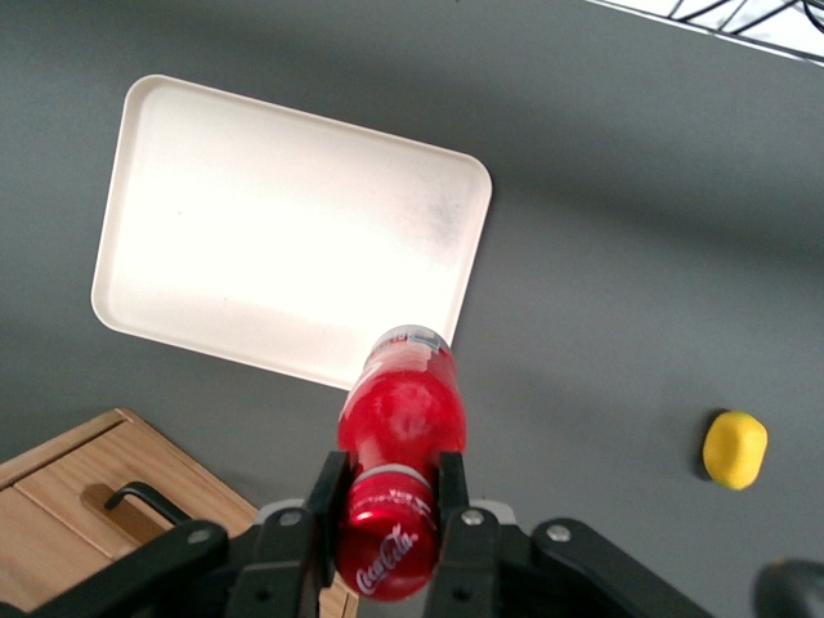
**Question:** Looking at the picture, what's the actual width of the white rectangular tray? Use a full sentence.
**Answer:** The span of the white rectangular tray from edge to edge is 271 mm.

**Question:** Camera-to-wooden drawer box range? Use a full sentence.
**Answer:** The depth of the wooden drawer box is 378 mm.

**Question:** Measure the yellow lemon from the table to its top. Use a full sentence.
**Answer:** The yellow lemon stands 48 mm high.

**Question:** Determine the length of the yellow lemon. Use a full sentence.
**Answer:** The estimate for the length of the yellow lemon is 81 mm.

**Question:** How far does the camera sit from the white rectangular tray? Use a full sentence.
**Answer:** By my estimate, the white rectangular tray is 522 mm from the camera.

